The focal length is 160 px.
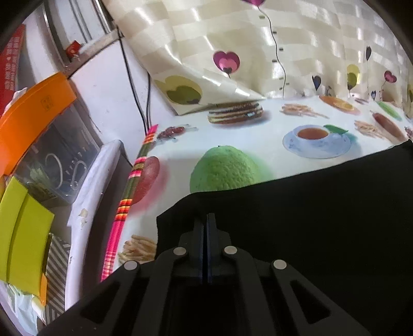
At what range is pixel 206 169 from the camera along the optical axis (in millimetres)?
173

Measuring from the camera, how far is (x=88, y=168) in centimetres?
27.1

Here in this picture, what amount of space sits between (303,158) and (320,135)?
5.9 cm

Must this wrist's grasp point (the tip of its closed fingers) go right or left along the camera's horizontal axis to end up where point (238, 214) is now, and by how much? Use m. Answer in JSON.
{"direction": "right", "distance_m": 0.029}

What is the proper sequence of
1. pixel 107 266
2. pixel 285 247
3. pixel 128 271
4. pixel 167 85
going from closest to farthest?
pixel 128 271 → pixel 285 247 → pixel 107 266 → pixel 167 85

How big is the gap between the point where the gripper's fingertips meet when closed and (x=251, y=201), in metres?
0.044

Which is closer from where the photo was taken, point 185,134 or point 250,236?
point 250,236

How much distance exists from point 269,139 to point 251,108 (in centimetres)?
8.7

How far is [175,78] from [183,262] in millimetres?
196

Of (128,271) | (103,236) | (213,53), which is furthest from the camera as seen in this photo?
(103,236)

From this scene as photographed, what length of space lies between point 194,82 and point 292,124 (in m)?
0.145

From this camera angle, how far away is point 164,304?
42 millimetres

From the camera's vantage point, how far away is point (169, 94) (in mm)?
207

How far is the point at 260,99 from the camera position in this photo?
0.244 metres

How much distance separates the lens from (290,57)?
0.570ft

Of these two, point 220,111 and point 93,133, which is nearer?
point 220,111

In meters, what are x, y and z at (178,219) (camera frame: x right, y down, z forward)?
(-0.022, 0.037, 0.135)

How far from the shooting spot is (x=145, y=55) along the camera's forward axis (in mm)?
134

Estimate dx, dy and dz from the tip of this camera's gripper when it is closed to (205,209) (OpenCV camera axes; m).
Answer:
(0.002, -0.008, 0.005)

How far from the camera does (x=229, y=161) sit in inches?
6.78

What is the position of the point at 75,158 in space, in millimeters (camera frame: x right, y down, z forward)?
(-256, -40, 238)

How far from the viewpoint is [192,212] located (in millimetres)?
135

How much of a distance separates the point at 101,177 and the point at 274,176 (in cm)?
28.5

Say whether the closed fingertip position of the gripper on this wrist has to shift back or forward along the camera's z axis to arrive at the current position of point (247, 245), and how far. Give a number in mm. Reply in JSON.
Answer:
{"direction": "back", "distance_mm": 21}

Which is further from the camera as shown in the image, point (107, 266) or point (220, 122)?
point (220, 122)

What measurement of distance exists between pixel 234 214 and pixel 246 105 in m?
0.202

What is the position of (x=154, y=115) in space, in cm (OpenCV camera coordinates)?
(-10.1, -12.7, 29.7)
